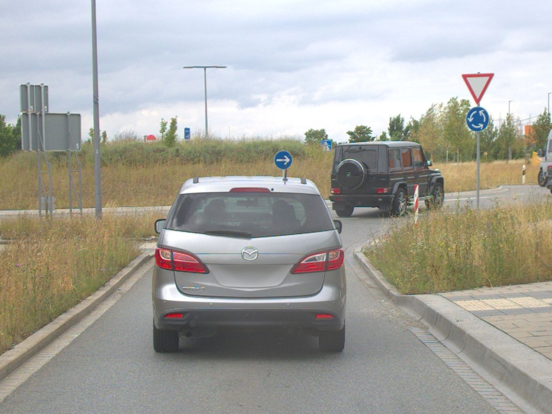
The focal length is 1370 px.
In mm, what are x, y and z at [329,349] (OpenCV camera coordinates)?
(465, 1228, 11914)

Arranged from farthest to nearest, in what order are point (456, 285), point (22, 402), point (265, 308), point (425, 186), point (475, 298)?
point (425, 186), point (456, 285), point (475, 298), point (265, 308), point (22, 402)

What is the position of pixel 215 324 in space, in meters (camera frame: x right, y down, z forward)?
(-0.51, 0.99, 11.60)

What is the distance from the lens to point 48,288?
47.1 ft

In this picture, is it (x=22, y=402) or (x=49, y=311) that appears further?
(x=49, y=311)

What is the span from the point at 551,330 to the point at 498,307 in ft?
7.66

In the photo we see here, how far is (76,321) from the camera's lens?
47.2 ft

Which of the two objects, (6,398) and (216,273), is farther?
(216,273)

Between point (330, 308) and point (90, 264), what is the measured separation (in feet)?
26.7

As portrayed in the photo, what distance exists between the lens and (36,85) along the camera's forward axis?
104 ft

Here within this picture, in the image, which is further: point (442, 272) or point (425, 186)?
point (425, 186)

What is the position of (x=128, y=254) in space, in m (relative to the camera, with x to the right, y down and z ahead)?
(-2.28, 0.74, 21.15)

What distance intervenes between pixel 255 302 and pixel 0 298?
3.80 m

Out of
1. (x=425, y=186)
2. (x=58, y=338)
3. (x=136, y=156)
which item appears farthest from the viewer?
(x=136, y=156)

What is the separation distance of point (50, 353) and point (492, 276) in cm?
707

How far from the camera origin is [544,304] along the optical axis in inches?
586

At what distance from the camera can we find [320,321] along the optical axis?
11639 mm

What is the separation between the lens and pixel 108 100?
102 ft

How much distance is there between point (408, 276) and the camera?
712 inches

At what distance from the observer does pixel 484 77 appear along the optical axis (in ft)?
106

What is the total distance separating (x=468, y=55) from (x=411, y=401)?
22979 millimetres

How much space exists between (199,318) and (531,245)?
7720 mm

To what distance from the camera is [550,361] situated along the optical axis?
34.3 feet
